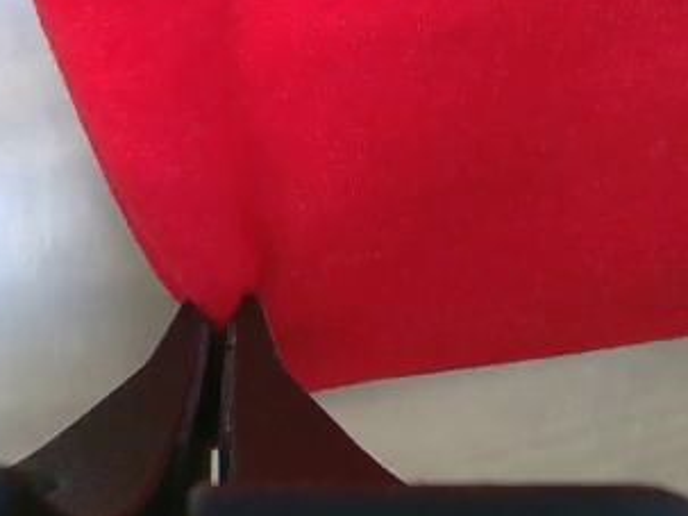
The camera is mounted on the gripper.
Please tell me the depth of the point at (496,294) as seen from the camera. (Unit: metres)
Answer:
Roughly 0.155 m
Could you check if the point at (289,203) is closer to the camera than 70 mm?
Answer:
No
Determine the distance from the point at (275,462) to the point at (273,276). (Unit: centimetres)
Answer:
Roughly 6.8 cm
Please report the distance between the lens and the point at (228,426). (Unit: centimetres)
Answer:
Roughly 9.1 cm
